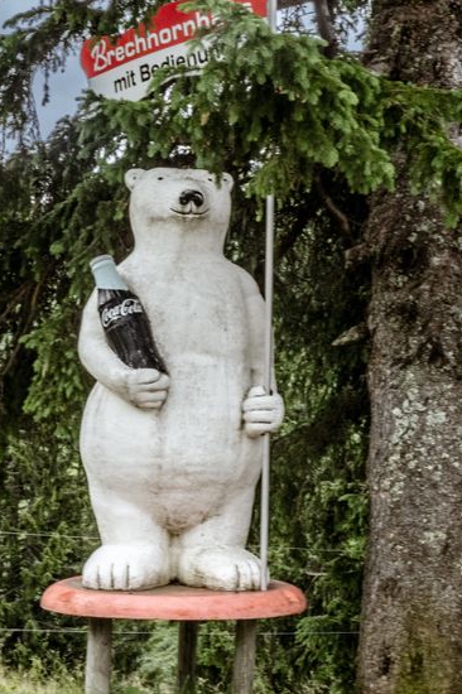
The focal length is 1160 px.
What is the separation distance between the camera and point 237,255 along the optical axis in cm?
703

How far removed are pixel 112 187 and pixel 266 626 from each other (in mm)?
8130

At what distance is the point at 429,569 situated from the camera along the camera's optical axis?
544 centimetres

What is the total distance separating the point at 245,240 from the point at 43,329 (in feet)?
4.54

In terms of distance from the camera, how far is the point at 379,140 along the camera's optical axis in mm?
4807

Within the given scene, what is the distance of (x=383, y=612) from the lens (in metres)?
5.50

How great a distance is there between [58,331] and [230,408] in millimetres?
1419

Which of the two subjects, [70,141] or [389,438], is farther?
[70,141]

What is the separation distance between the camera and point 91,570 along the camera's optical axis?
17.3 feet

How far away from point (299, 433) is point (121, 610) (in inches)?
108

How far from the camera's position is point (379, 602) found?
218 inches

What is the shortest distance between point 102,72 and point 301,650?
864 centimetres

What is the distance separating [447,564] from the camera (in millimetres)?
5446

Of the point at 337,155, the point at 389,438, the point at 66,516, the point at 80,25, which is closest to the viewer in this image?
the point at 337,155

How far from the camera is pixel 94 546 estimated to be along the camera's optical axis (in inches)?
747

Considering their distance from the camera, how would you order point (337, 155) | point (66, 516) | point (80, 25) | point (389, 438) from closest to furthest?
1. point (337, 155)
2. point (389, 438)
3. point (80, 25)
4. point (66, 516)

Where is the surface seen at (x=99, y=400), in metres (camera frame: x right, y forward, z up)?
(-0.63, 5.56, -0.26)

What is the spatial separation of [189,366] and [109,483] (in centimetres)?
67

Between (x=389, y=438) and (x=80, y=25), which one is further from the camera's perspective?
(x=80, y=25)

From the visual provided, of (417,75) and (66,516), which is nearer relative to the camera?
(417,75)

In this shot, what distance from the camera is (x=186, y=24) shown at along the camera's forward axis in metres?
5.83

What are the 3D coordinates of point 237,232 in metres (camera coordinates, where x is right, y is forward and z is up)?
(0.04, 7.04, 0.69)

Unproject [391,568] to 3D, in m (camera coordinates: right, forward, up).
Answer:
(0.76, 5.51, -1.05)
